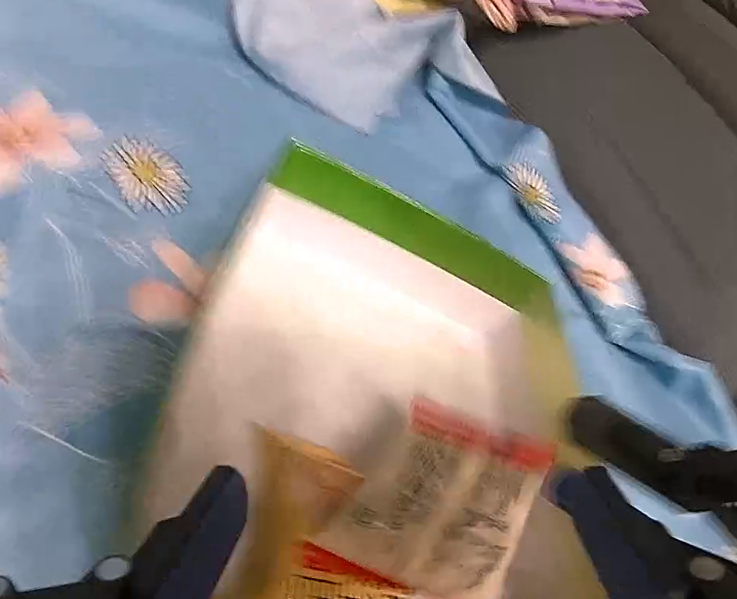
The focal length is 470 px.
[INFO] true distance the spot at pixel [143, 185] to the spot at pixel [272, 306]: 11.8 centimeters.
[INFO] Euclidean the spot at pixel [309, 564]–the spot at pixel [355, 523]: 2.3 centimeters.
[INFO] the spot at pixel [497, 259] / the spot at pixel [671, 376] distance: 34.3 centimeters.
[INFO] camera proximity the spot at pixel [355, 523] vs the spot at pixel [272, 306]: The spot at pixel [355, 523].
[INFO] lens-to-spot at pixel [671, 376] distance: 47.1 centimeters.
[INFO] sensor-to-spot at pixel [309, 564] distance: 14.5 centimeters.
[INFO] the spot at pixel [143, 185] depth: 26.7 centimeters.
